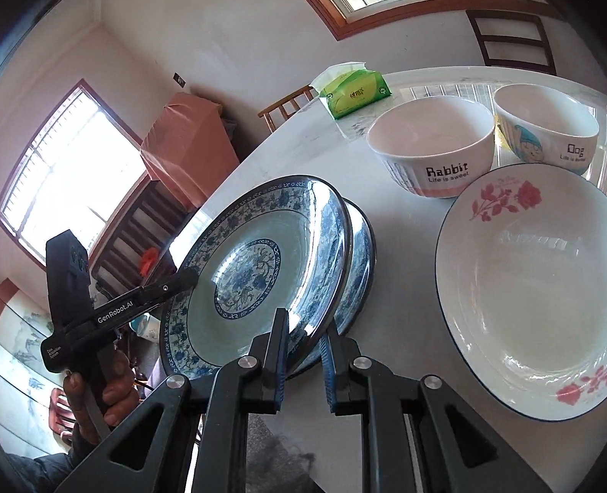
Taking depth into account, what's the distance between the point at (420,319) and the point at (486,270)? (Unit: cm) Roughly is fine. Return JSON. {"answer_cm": 5}
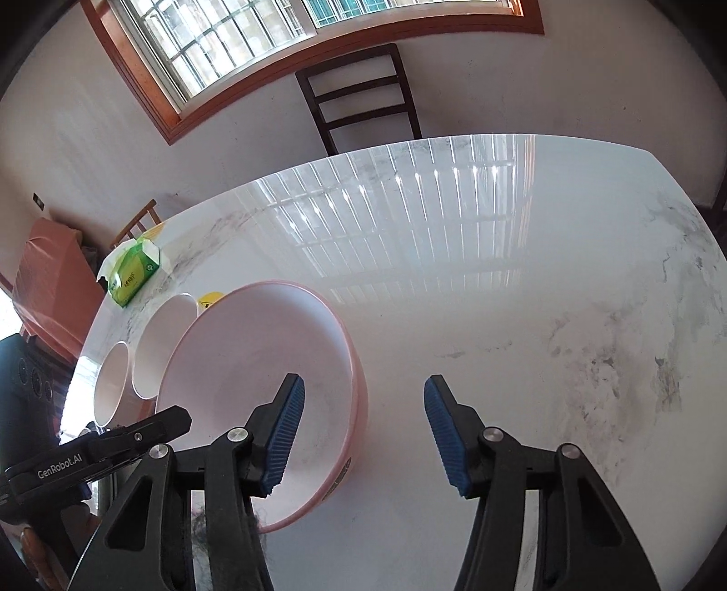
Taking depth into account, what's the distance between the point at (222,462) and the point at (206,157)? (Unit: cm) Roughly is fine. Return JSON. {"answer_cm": 133}
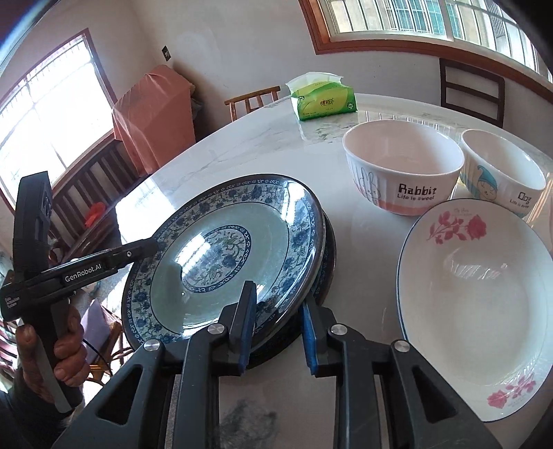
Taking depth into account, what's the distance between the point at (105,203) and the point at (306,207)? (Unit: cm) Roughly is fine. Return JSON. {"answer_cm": 279}
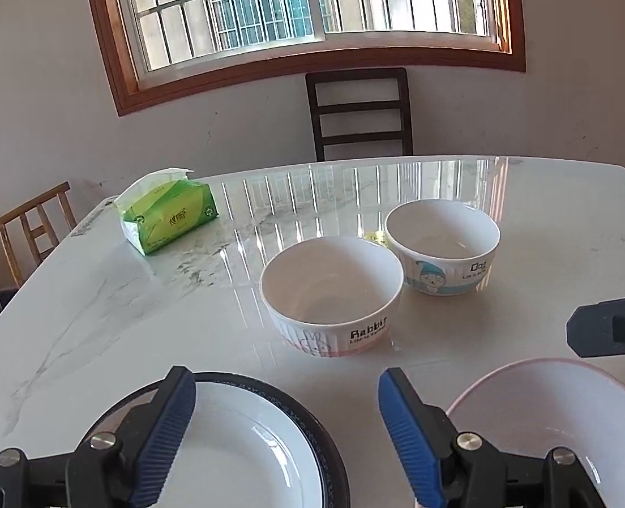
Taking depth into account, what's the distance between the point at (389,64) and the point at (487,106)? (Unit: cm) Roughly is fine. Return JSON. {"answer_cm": 41}
